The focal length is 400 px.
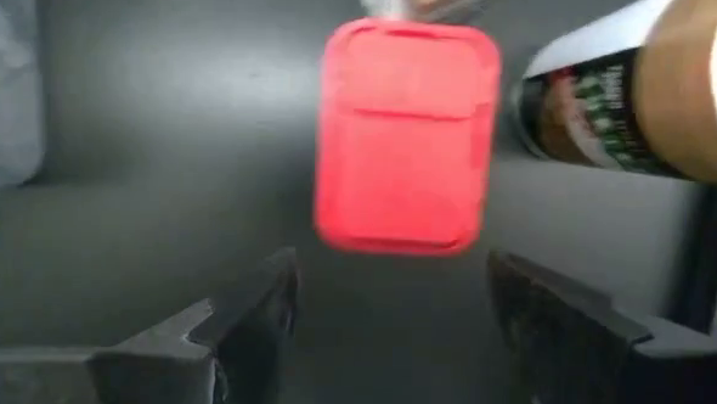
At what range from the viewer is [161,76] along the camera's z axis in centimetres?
18.7

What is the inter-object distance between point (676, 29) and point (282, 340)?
0.12 meters

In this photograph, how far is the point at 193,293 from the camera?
0.20 metres

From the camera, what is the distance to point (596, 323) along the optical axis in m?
0.07

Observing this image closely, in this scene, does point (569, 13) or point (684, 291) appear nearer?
point (569, 13)

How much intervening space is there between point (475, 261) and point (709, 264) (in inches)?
4.63

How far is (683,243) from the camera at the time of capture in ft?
0.65

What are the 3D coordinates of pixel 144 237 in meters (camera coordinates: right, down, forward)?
(-0.109, 0.018, 0.199)

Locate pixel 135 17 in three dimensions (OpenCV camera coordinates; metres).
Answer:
(-0.105, -0.086, 0.183)

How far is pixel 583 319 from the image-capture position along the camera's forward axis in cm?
6.8

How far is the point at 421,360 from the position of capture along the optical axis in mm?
210

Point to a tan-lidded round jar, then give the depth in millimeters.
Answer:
(645,99), 102 millimeters

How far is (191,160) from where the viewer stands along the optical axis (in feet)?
0.63

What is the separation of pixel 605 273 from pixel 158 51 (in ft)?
0.81

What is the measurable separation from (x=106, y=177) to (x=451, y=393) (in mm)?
210

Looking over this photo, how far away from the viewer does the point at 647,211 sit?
19.4cm

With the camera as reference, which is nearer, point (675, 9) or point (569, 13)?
point (675, 9)

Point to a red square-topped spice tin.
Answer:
[407, 135]
